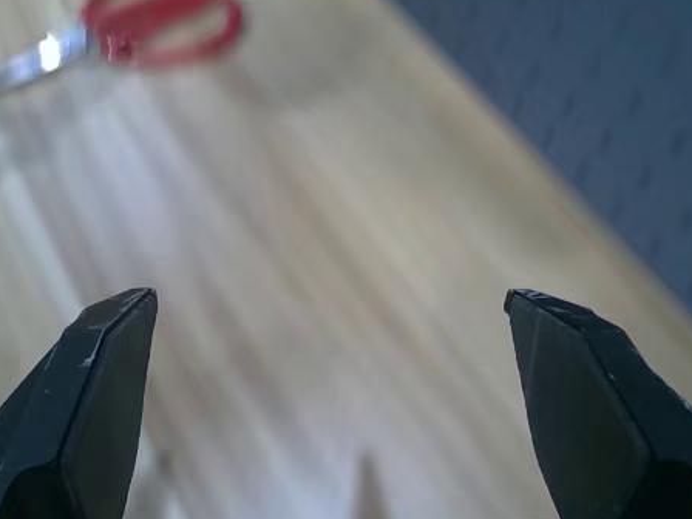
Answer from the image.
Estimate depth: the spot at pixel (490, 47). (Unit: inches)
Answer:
12.5 inches
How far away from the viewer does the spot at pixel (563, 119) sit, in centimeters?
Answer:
29.8 centimeters
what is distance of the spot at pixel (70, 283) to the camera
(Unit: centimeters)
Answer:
25.5 centimeters
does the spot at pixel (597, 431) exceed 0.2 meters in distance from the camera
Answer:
No
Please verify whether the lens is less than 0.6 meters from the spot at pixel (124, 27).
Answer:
Yes
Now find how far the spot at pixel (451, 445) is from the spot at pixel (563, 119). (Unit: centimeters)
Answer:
16.2 centimeters
